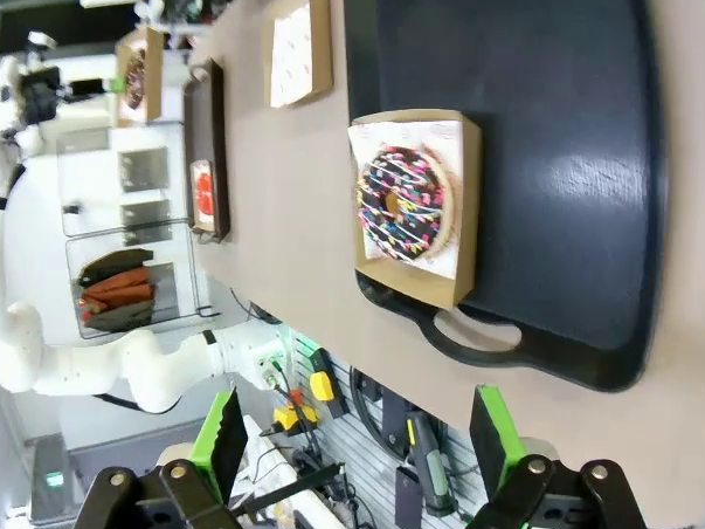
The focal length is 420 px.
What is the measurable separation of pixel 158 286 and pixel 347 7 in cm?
405.4

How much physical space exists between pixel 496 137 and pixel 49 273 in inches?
165.52

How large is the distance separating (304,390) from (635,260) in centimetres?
89.2

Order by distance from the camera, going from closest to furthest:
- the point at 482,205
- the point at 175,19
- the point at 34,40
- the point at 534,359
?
1. the point at 534,359
2. the point at 482,205
3. the point at 34,40
4. the point at 175,19

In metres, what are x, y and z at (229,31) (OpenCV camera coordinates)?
(-0.239, -0.462, 0.724)

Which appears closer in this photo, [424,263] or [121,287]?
[424,263]

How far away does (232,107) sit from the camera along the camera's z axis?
0.75 m

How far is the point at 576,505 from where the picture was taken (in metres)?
0.08

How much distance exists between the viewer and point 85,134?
335.6 centimetres

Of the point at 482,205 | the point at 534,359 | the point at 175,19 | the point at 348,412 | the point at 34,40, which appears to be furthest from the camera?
the point at 175,19

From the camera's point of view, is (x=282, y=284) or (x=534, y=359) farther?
(x=282, y=284)

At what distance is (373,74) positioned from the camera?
15.08 inches

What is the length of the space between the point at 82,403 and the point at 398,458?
402.6 cm

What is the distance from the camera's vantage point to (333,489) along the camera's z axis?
91.3 cm

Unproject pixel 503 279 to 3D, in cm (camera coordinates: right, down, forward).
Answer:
(11.5, 1.1, 30.8)

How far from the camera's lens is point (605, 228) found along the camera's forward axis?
0.23 m

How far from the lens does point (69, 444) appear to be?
336.5 centimetres

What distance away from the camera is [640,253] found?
0.705 ft

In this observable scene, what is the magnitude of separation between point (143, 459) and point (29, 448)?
1254 mm

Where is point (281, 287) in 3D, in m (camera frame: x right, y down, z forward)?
(-0.113, 0.036, 0.662)

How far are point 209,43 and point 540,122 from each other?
830mm

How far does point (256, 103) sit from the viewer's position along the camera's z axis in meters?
0.65

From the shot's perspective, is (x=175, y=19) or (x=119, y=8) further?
(x=119, y=8)
